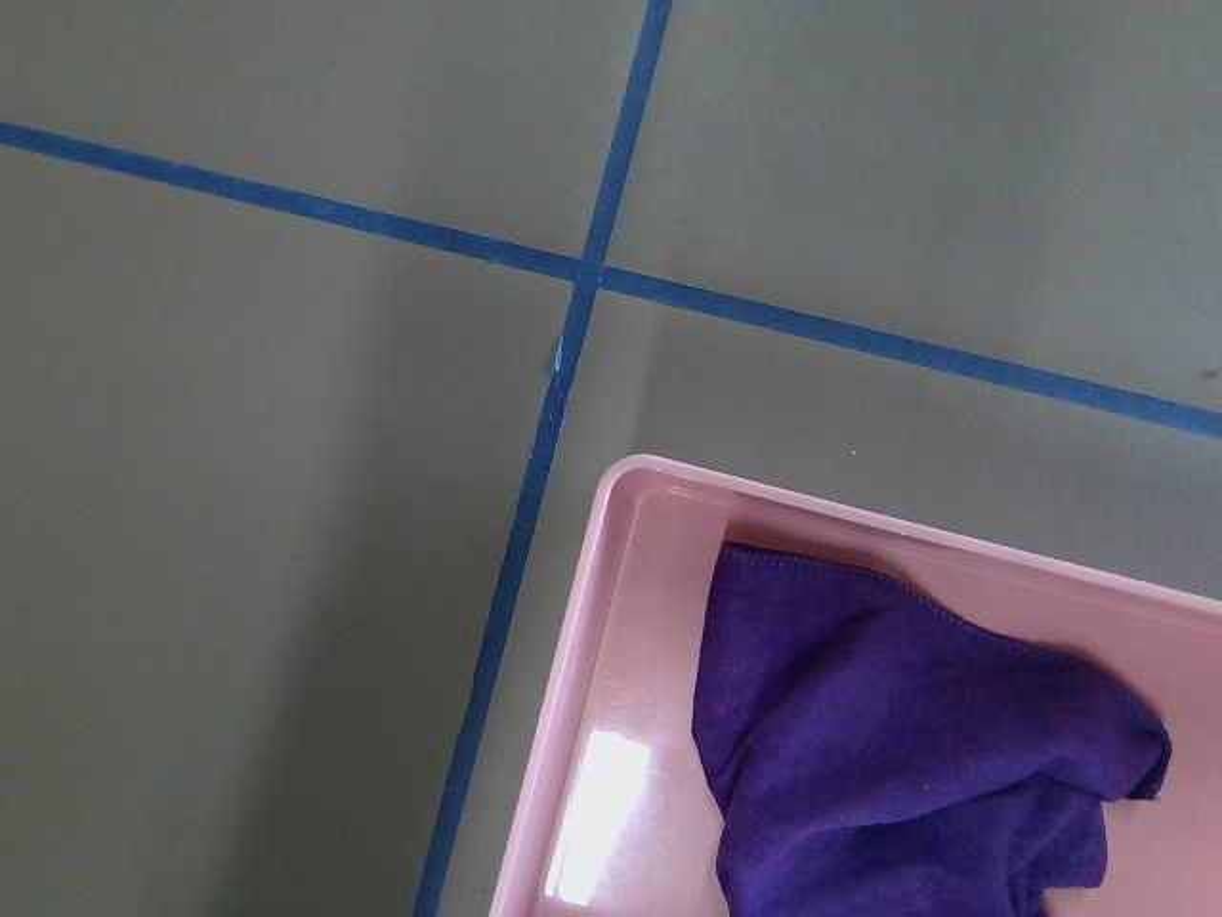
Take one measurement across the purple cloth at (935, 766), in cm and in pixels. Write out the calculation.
True span ≈ 16.5 cm
Edge pixels: (694, 722), (1113, 799)
Span in the image = sqrt((1113 - 694)^2 + (799 - 722)^2) = 426 px
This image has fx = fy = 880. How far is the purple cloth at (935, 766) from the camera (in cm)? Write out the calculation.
Depth = focal length * true span / span in the image = 880 * 16.5 / 426 = 34.1 cm
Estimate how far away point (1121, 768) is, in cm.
34.2
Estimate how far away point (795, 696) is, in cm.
34.2
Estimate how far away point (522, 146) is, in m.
0.387
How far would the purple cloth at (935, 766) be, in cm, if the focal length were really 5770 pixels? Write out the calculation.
Depth = focal length * true span / span in the image = 5770 * 16.5 / 426 = 223.5 cm
